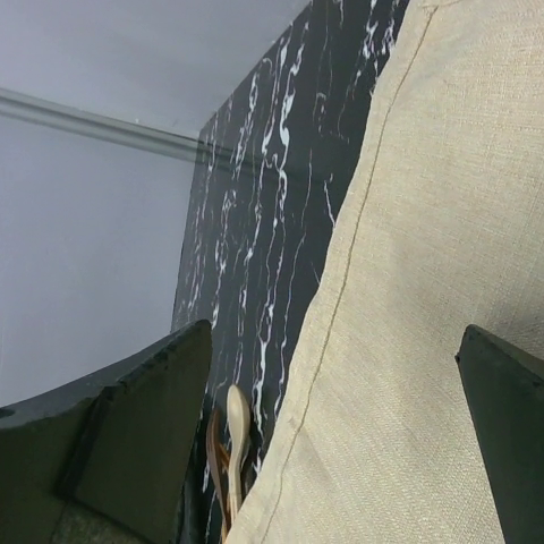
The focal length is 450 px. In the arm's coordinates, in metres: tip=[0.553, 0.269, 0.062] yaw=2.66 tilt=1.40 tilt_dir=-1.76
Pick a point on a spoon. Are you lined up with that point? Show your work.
Spoon: at (238, 413)
Going straight down, the gripper lands at: (434, 348)
Gap right in the image ≈ -0.206 m
Gap up in the image ≈ -0.012 m
Image right, in the arm's axes = (cos(yaw), sin(yaw)) = (cos(2.66), sin(2.66)) = (-0.886, 0.463)
Image up, in the arm's axes = (-sin(yaw), cos(yaw)) = (-0.463, -0.886)
Move = gap right * image right + gap up * image up = -0.206 * (-0.886, 0.463) + (-0.012) * (-0.463, -0.886) = (0.188, -0.085) m
Target = tip + move = (0.553, 0.269) + (0.188, -0.085) = (0.741, 0.184) m
Distance to move = sqrt(0.188^2 + (-0.085)^2) = 0.206 m
Lined up (within 0.02 m)? 0.206 >= 0.02, so no
